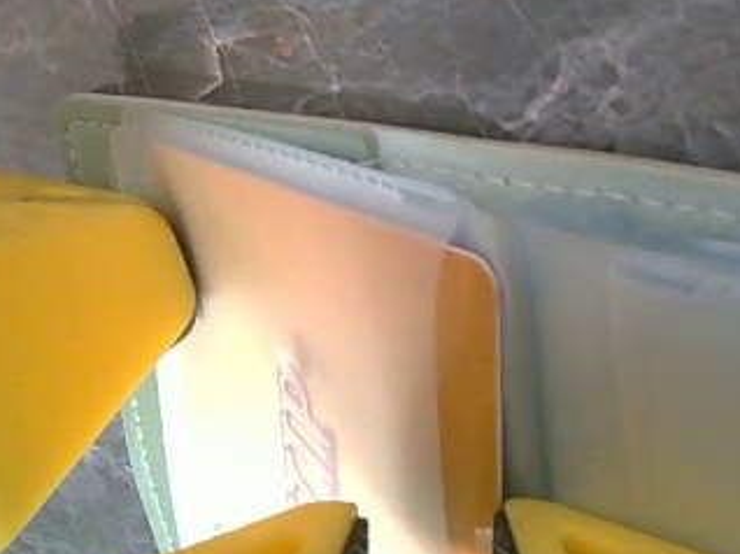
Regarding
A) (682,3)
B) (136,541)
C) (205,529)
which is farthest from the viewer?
(136,541)

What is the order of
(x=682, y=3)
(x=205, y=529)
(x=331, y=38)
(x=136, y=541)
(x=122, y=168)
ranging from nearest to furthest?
(x=682, y=3) → (x=331, y=38) → (x=122, y=168) → (x=205, y=529) → (x=136, y=541)

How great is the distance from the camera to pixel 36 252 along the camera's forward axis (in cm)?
9.8

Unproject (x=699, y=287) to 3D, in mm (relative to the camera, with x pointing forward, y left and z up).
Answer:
(69, -26, -1)

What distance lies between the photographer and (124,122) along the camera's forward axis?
118 millimetres

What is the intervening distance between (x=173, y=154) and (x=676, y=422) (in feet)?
0.220

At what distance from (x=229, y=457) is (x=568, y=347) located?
63mm

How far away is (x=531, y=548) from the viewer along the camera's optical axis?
8.0cm

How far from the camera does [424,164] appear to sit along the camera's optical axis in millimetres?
86

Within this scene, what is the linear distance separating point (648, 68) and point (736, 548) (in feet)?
0.131

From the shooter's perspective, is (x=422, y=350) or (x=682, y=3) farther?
(x=422, y=350)

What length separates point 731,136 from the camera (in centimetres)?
6.7

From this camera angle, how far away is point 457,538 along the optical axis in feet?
0.327

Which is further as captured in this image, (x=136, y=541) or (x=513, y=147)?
(x=136, y=541)

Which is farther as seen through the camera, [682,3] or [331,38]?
[331,38]

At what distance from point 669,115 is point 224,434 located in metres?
0.079

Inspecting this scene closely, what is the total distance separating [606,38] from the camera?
7.0cm

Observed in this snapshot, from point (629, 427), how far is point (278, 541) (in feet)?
0.107

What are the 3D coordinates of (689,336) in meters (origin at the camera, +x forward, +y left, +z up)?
(0.071, -0.025, -0.005)

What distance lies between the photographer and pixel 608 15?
0.228 ft

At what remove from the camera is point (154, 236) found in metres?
0.112

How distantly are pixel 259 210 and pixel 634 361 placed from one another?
0.153 ft

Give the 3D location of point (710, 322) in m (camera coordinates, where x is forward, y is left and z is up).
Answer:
(0.069, -0.026, -0.003)
